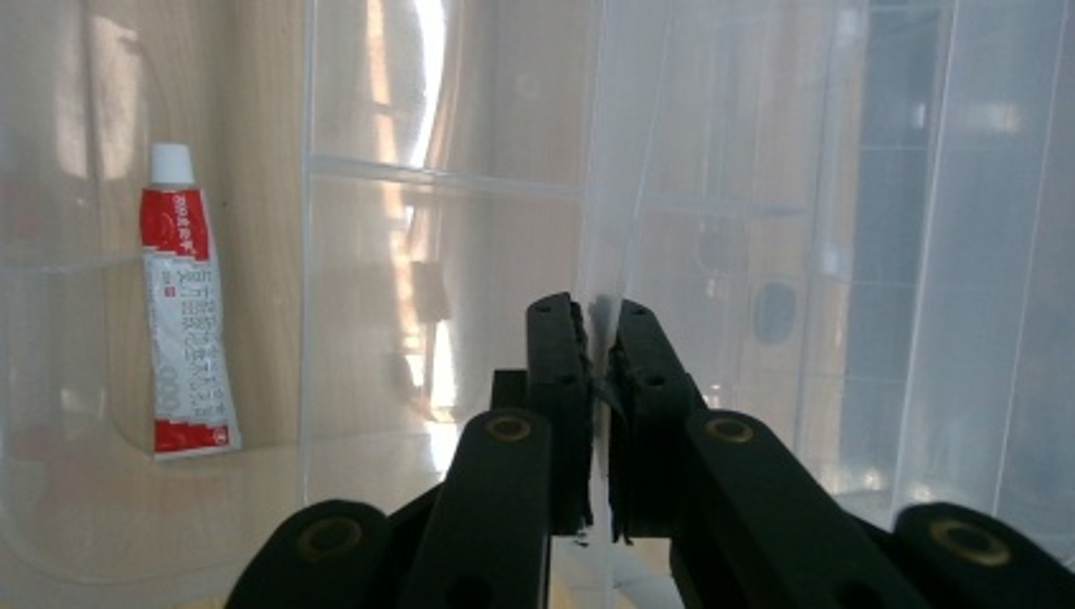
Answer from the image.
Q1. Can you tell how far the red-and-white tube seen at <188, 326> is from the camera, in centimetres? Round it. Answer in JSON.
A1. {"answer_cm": 24}

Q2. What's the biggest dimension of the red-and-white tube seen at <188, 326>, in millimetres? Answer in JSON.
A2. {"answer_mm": 140}

